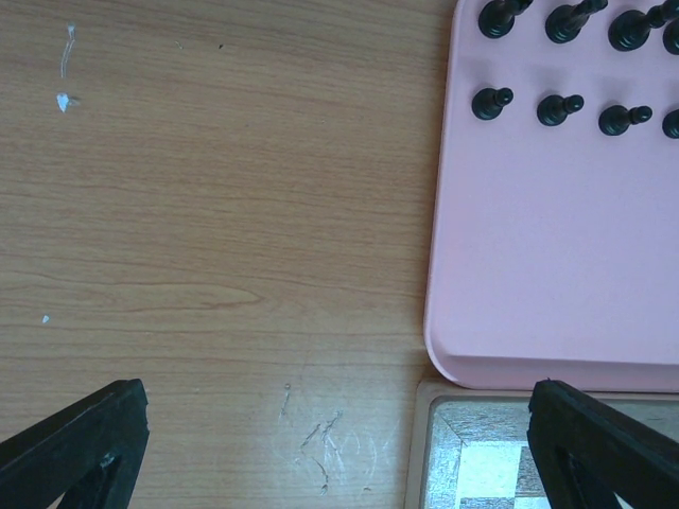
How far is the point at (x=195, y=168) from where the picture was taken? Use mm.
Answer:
About 206 mm.
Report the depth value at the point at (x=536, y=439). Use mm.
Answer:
Close to 92 mm.
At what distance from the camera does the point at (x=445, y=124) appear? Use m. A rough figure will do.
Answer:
Approximately 0.21 m.
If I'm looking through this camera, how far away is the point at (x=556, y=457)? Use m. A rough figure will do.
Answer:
Estimated at 0.08 m.
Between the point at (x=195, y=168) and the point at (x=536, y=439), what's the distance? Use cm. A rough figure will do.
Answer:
Approximately 18 cm.
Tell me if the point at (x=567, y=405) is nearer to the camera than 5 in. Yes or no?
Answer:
yes
